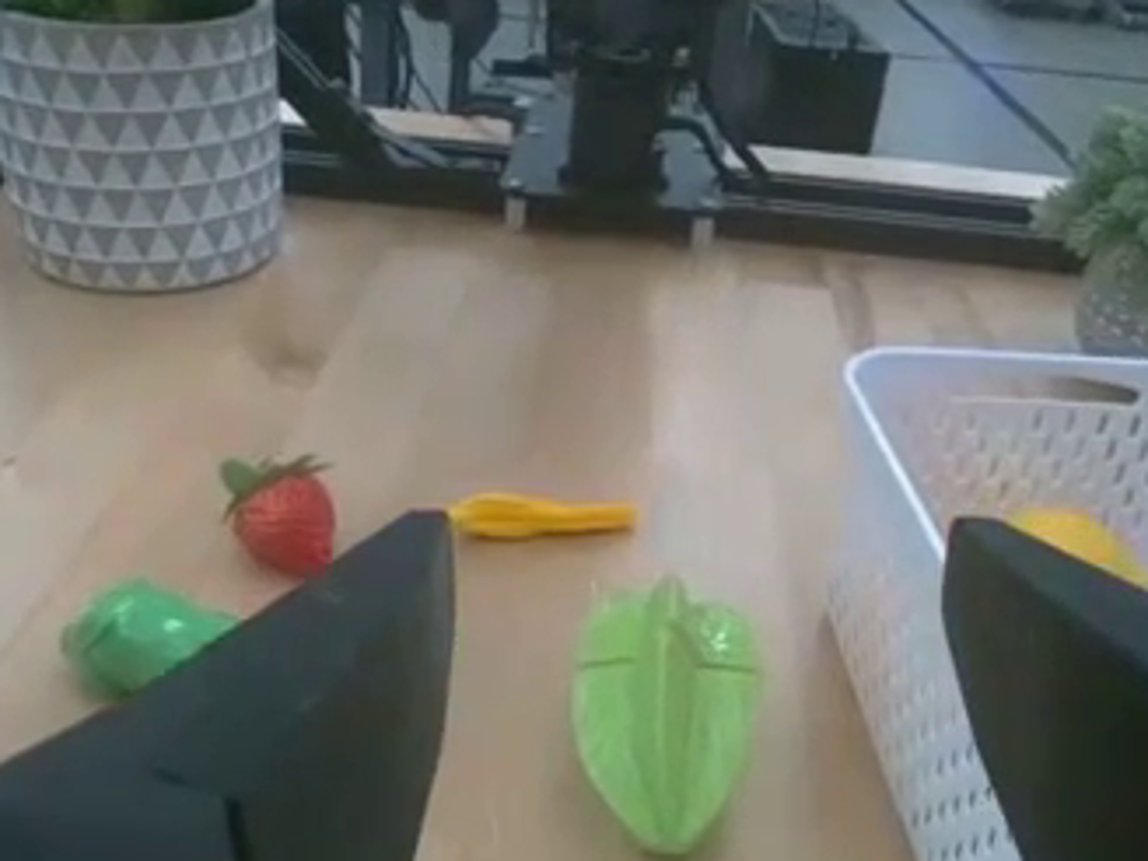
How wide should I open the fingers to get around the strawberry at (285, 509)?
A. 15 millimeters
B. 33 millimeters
B. 33 millimeters
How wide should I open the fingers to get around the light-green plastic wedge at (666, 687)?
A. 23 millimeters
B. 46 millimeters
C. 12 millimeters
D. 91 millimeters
B. 46 millimeters
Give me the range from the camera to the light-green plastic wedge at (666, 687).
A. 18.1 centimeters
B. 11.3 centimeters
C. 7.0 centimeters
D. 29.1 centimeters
D. 29.1 centimeters
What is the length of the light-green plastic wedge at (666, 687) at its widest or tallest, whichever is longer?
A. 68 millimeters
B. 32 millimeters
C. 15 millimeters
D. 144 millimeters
A. 68 millimeters
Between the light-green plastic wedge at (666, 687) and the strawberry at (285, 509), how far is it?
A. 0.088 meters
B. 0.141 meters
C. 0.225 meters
B. 0.141 meters
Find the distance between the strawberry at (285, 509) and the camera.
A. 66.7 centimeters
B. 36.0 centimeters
B. 36.0 centimeters
